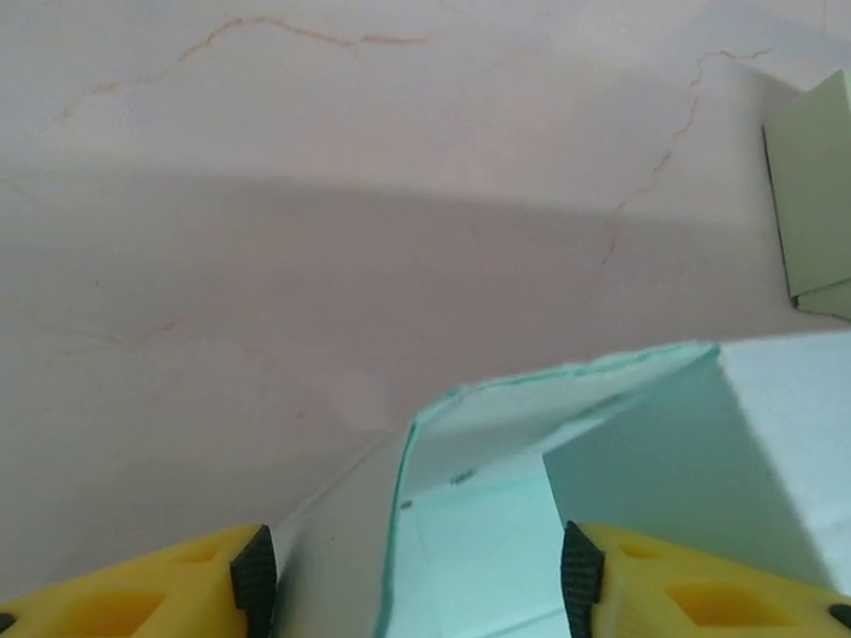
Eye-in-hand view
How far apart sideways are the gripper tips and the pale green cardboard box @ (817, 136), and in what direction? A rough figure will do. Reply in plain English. Centering the tool tip on the pale green cardboard box @ (817, 136) calls for a sideways translation of 7 in right.
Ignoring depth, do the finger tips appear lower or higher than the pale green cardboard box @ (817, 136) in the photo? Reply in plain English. In the photo, the finger tips appear lower than the pale green cardboard box @ (817, 136).
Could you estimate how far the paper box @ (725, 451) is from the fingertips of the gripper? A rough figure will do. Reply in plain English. Straight-line range from the fingertips to the paper box @ (725, 451): 2 in.
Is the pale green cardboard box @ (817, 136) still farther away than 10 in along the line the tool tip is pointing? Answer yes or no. no
